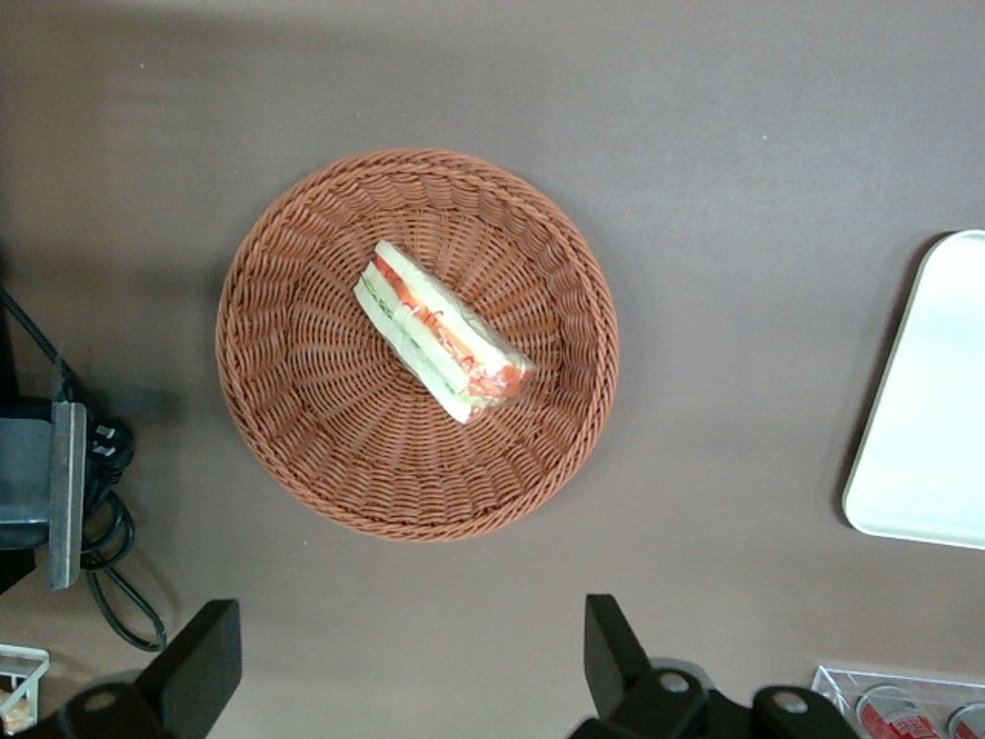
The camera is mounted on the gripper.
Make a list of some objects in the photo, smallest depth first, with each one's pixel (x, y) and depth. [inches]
- wrapped sandwich: [465, 364], 14.5 in
- brown wicker basket: [311, 388], 19.0 in
- white tray: [918, 473], 20.4 in
- clear plastic bin: [939, 698], 22.8 in

